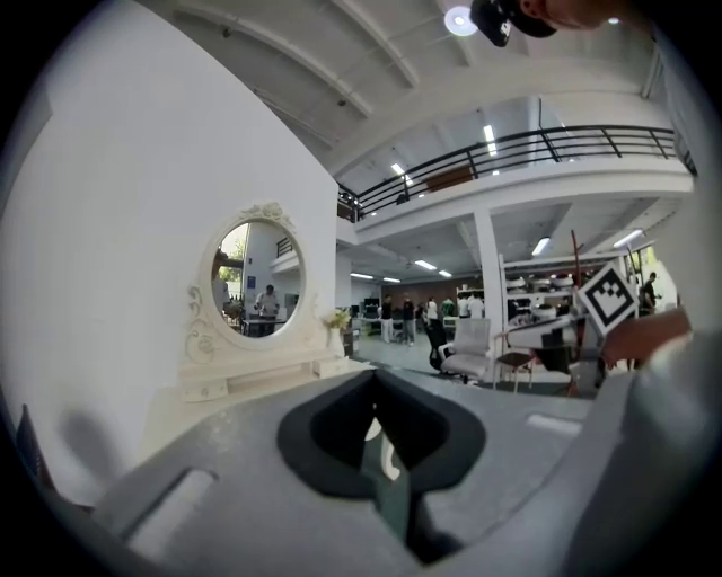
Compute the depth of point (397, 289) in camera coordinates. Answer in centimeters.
That's 589 cm.
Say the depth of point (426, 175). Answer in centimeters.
About 286 cm from the camera.
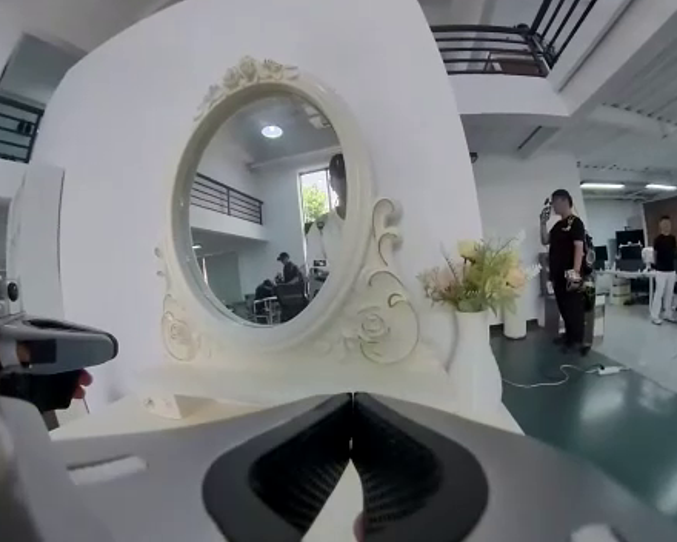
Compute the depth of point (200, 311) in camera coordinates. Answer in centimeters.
That's 52 cm.
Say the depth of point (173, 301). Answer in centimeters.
About 55 cm from the camera.
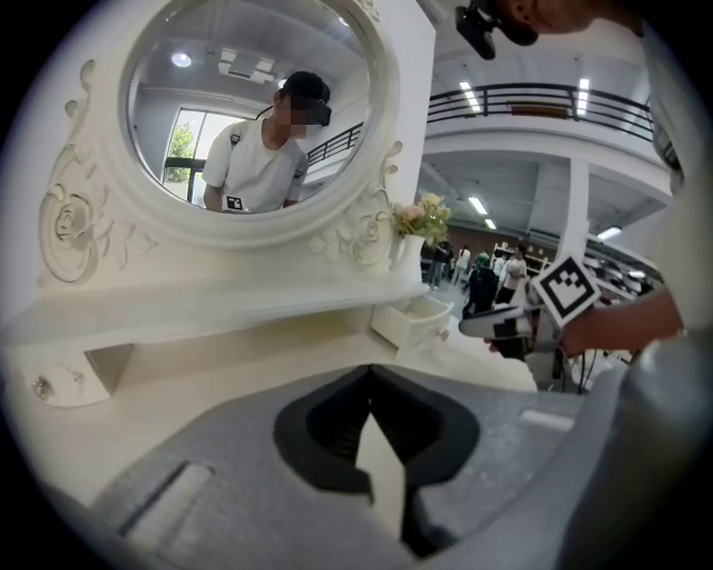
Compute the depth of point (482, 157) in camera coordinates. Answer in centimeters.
That's 168 cm.
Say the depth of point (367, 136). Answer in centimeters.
About 28 cm from the camera.
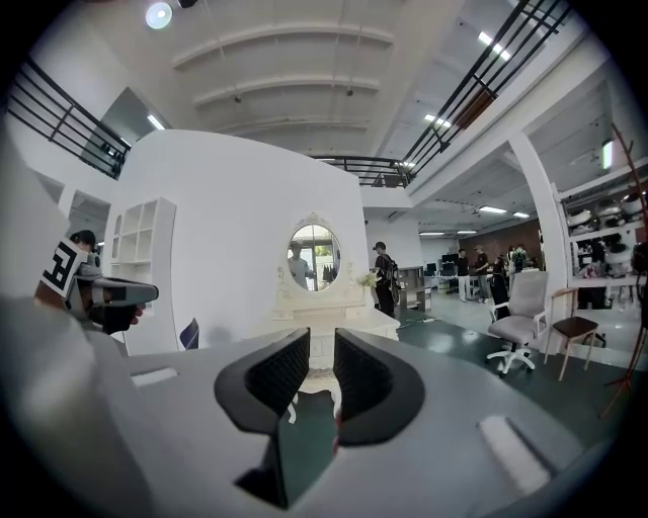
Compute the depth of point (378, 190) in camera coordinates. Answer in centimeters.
That's 302 cm.
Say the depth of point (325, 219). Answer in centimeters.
About 130 cm from the camera.
